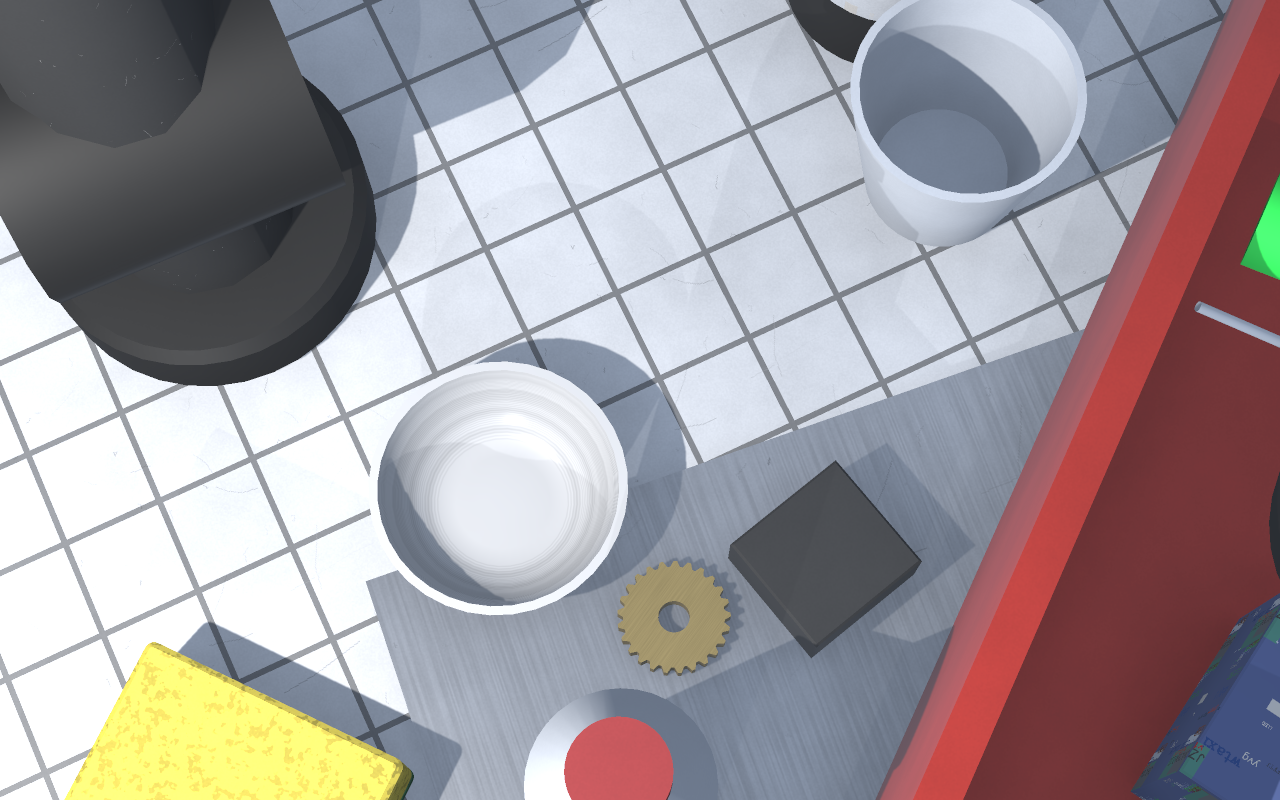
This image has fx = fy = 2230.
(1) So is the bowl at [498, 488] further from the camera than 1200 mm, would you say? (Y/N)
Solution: N
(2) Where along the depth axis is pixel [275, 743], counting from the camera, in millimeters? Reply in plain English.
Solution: The depth is 719 mm.
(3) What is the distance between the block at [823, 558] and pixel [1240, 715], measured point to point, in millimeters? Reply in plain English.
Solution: About 144 mm.
